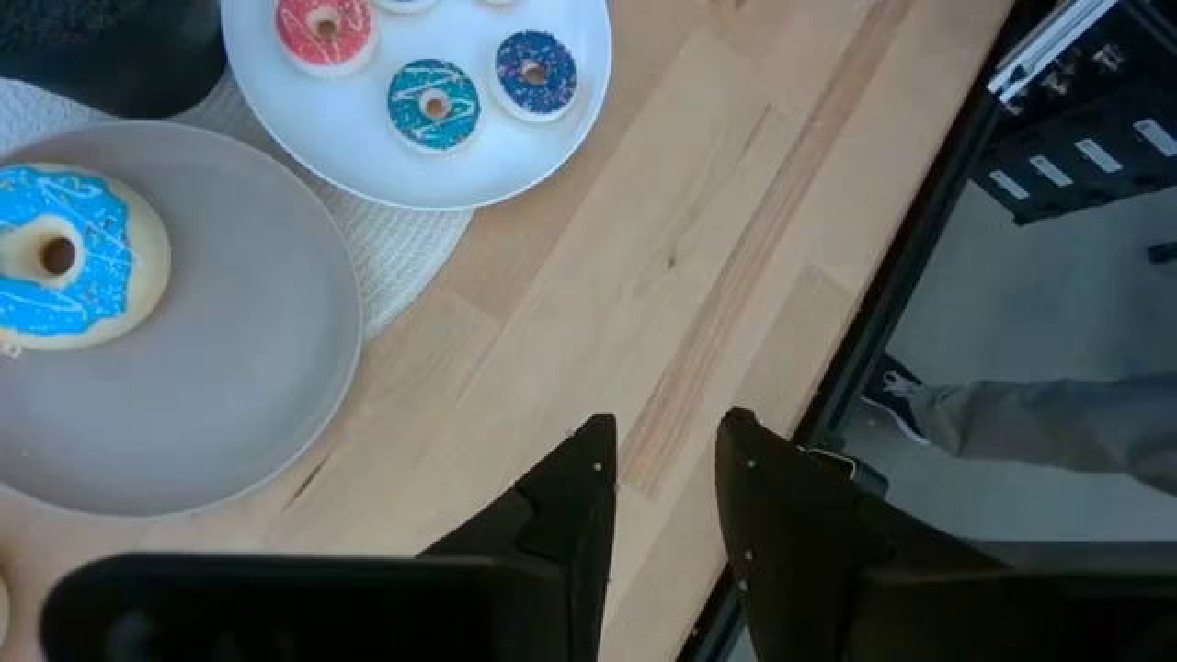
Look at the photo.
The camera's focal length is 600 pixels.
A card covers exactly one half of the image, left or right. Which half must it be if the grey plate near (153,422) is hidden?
Left
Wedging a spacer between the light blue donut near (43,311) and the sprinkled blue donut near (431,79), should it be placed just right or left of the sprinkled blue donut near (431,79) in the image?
Left
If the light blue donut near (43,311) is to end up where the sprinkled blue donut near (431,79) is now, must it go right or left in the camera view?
Right
